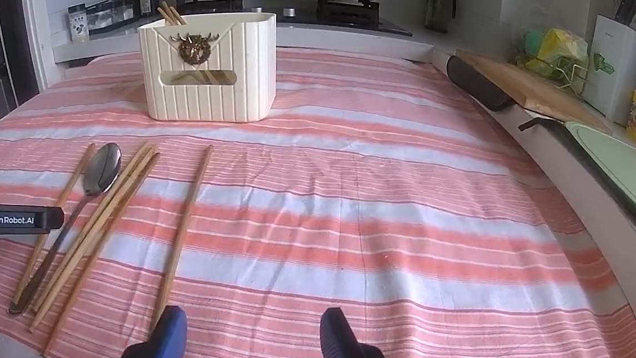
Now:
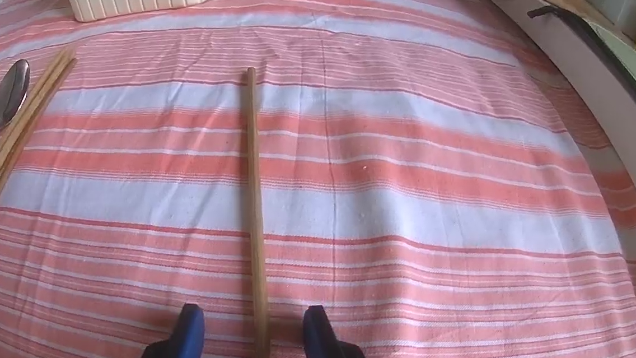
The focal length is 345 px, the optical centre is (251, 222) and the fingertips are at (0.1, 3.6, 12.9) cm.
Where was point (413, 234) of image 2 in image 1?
[419, 299]
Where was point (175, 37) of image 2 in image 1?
[242, 149]
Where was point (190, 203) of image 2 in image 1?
[266, 274]
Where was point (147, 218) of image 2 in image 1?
[235, 281]
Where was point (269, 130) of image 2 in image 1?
[319, 229]
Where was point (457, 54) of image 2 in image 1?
[458, 170]
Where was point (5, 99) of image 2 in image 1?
[98, 174]
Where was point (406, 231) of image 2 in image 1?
[414, 297]
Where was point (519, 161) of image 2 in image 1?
[500, 249]
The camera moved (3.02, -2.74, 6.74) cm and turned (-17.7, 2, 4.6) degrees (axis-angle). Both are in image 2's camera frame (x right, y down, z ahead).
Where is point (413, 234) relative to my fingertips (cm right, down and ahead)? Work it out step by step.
In image 1: (419, 299)
Lens distortion: too large to triangulate
Depth: about 14.2 cm
Right of the camera: about 7.2 cm
Down from the camera: about 0.5 cm
Offset = (right, down, depth) - fingertips = (7.2, 0.5, 14.2) - (0.1, 3.6, 12.9) = (7.1, -3.1, 1.3) cm
Would closing now pinch that exact spot? no
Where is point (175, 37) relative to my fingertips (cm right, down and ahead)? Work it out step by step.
In image 1: (242, 149)
Lens distortion: too large to triangulate
Depth: about 24.7 cm
Right of the camera: about -6.2 cm
Down from the camera: about -15.0 cm
Offset = (right, down, depth) - fingertips = (-6.2, -15.0, 24.7) - (0.1, 3.6, 12.9) = (-6.3, -18.6, 11.8) cm
Would closing now pinch that exact spot? no
